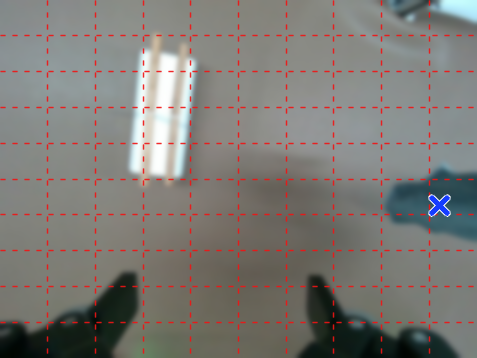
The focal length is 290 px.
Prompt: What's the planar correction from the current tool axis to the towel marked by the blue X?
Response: 28.2 centimeters to the right, 1.0 centimeters up

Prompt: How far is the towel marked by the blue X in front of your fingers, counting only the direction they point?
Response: about 23.1 centimeters

